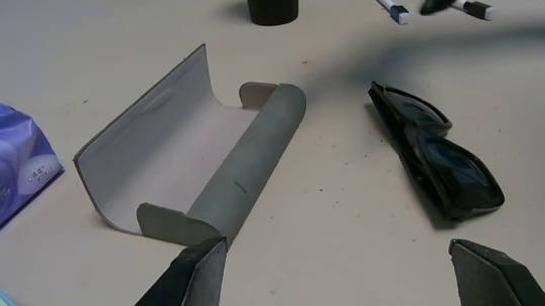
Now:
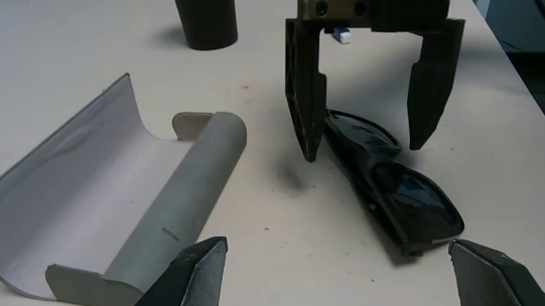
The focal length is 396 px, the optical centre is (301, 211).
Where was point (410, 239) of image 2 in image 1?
[453, 205]
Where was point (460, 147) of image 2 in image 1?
[508, 128]
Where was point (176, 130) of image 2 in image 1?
[242, 98]
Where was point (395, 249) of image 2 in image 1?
[438, 214]
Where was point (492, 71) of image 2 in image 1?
out of view
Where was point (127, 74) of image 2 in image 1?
[203, 45]
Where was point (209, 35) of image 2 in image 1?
[271, 12]
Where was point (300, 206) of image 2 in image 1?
[353, 172]
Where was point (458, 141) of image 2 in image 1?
[507, 123]
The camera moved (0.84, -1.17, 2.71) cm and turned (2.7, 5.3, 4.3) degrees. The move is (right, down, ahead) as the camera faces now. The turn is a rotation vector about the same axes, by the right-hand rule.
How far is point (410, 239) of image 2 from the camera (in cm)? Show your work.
Same point in image 1: (453, 205)
Lens distortion: small
Without the rotation = (453, 205) rotated by (-2.7, -5.3, -4.3) degrees = (412, 214)
Disparity in y = 214 - 239 = -25 px
Pixels from centre = 214 - 211 = 3 px
Depth = (focal length * move down - pixels from centre * move ahead) / disparity = (396 * (-1.17) - 3 * 2.71) / (-25) = (-463.32 - 8.13) / (-25) = -471.45 / (-25) = 18.9 cm
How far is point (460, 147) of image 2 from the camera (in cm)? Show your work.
Same point in image 1: (508, 128)
Lens distortion: small
Without the rotation = (508, 128) rotated by (-2.7, -5.3, -4.3) degrees = (456, 137)
Disparity in y = 137 - 147 = -10 px
Pixels from centre = 137 - 211 = -74 px
Depth = (focal length * move down - pixels from centre * move ahead) / disparity = (396 * (-1.17) - (-74) * 2.71) / (-10) = (-463.32 - (-200.54)) / (-10) = -262.78 / (-10) = 26.3 cm
